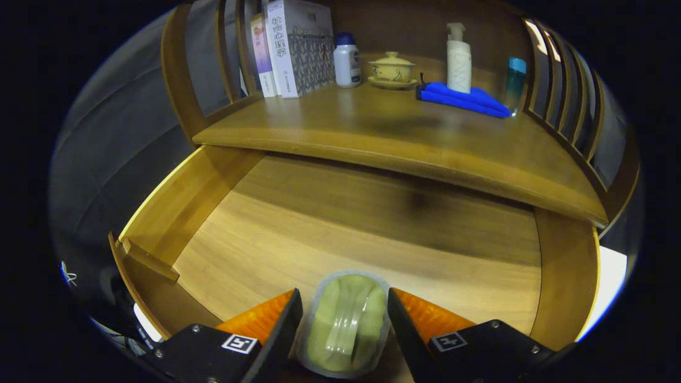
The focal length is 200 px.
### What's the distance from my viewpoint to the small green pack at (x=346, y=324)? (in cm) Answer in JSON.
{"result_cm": 11.1}

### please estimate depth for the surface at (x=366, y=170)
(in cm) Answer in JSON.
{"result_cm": 28.9}

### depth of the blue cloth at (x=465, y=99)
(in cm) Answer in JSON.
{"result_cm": 22.0}

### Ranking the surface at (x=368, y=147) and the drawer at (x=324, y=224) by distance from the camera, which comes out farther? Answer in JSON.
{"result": "drawer at (x=324, y=224)"}

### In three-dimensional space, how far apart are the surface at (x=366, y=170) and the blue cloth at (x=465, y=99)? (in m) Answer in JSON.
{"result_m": 0.193}

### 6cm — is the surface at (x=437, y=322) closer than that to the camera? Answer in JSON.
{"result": false}

